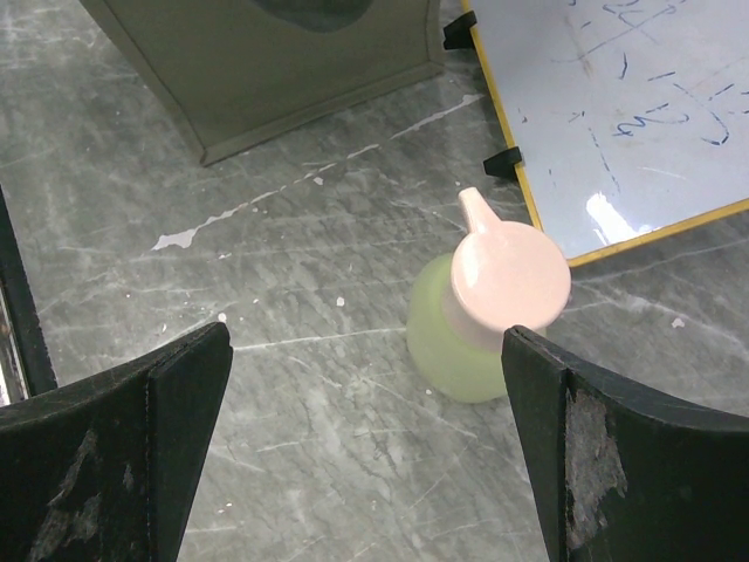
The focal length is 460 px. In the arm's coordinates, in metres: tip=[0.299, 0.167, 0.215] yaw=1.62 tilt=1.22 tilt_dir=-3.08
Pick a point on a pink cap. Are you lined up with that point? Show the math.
Pink cap: pixel (510, 278)
Where the gripper would land, going straight down: (384, 391)
Error right in the image ≈ 0.052 m
Error up in the image ≈ 0.026 m
Image right, in the arm's axes = (cos(yaw), sin(yaw)) = (cos(1.62), sin(1.62)) = (-0.049, 0.999)
Image up, in the arm's axes = (-sin(yaw), cos(yaw)) = (-0.999, -0.049)
Move = error right · image right + error up · image up = 0.052 · (-0.049, 0.999) + 0.026 · (-0.999, -0.049) = (-0.029, 0.051) m
Goal = tip + move = (0.299, 0.167) + (-0.029, 0.051) = (0.270, 0.218) m
Length of the move = √((-0.029)² + 0.051²) = 0.059 m
Lined up (within 0.02 m)? 0.059 ≥ 0.02, so no
